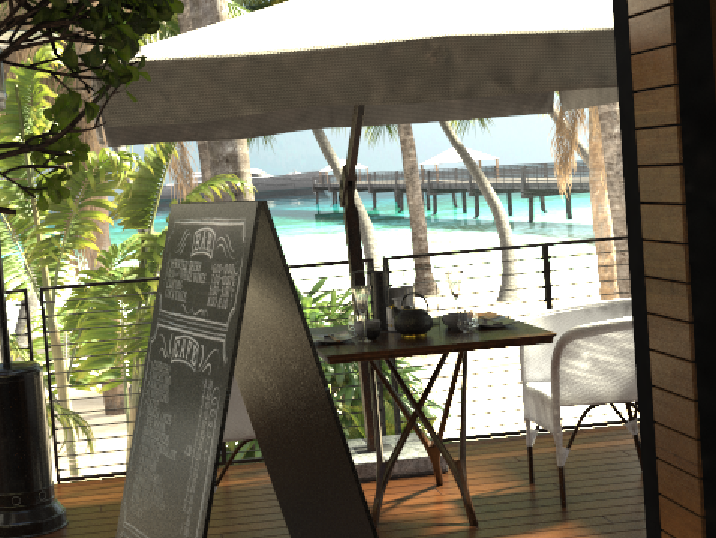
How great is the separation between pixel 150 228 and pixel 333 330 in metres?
5.92

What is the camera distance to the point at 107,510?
5.99m

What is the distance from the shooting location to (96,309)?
1241cm

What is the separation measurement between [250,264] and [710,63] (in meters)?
1.49

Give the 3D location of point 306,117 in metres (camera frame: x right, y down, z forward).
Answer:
(-0.27, -0.78, 6.80)

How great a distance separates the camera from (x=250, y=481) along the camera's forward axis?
637 cm

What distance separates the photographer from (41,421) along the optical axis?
18.6ft

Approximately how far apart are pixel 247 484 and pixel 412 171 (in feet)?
95.6

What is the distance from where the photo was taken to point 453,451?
6749 mm

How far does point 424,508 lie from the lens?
568 centimetres

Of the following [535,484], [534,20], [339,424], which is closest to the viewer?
[339,424]

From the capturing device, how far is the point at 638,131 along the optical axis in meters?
4.27

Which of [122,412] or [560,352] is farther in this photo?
[122,412]

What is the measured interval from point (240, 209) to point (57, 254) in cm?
955

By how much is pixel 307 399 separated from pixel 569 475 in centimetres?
248

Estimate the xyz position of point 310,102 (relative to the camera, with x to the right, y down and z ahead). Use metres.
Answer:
(-0.16, -0.55, 4.40)

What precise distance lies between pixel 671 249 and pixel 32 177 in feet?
30.8

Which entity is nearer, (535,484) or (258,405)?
(258,405)

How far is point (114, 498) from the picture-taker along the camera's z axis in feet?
20.4

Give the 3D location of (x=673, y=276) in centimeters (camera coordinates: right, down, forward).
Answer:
(95, 2, 411)

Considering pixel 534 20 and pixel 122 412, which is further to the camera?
pixel 122 412

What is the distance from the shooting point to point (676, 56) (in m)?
3.98

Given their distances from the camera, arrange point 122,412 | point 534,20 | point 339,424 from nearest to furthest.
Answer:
point 339,424, point 534,20, point 122,412
